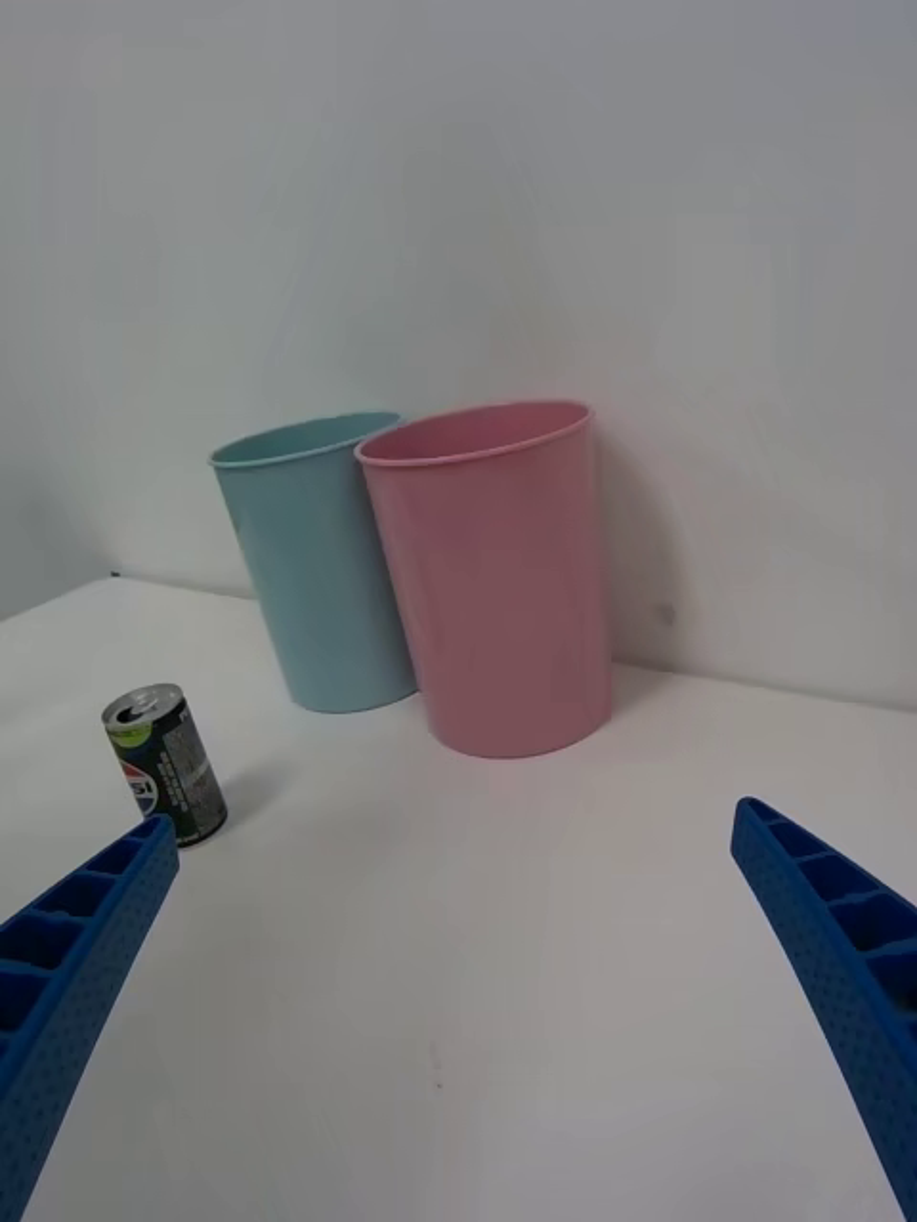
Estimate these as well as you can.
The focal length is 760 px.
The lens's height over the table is 31.7 centimetres.
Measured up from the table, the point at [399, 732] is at 0.0 centimetres.
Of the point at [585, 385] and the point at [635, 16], the point at [585, 385] is lower.
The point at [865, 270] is 28.1 centimetres above the table.
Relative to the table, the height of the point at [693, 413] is 20.4 centimetres.
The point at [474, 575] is 14.3 centimetres above the table.
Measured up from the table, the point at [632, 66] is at 41.3 centimetres.
